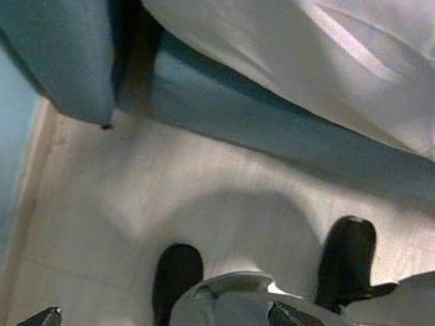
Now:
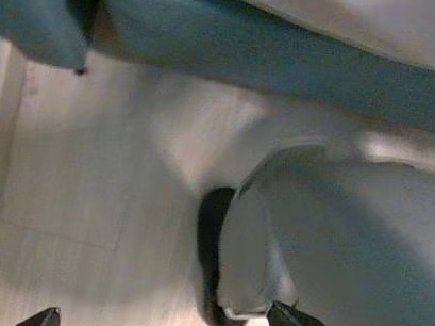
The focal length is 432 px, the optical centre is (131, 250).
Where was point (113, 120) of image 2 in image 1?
[132, 171]
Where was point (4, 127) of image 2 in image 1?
[34, 173]
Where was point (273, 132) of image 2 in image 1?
[277, 189]
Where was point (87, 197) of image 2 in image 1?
[105, 240]
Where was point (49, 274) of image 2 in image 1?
[65, 309]
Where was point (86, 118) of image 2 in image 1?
[108, 168]
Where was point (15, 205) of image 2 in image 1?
[37, 243]
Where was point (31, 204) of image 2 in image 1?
[52, 243]
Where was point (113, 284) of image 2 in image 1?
[125, 322]
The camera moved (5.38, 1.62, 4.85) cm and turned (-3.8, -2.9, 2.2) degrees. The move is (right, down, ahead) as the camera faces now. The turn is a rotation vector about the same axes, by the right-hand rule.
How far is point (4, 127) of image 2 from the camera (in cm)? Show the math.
Same point in image 1: (34, 173)
Lens distortion: small
With the camera's turn undone = (34, 173) rotated by (3.8, 2.9, -2.2) degrees = (52, 147)
Shift in x = 52 - 4 = 48 px
Pixels from centre = 52 - 131 = -79 px
Depth = (focal length * move right - pixels from centre * move ahead) / shift = (432 * 5.38 - (-79) * 4.85) / 48 = (2324.16 - (-383.15)) / 48 = 2707.31 / 48 = 56.4 cm
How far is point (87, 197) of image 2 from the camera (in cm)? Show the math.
Same point in image 1: (105, 240)
Lens distortion: small
With the camera's turn undone = (105, 240) rotated by (3.8, 2.9, -2.2) degrees = (126, 212)
Shift in x = 126 - 87 = 39 px
Pixels from centre = 126 - 131 = -5 px
Depth = (focal length * move right - pixels from centre * move ahead) / shift = (432 * 5.38 - (-5) * 4.85) / 39 = (2324.16 - (-24.25)) / 39 = 2348.41 / 39 = 60.2 cm
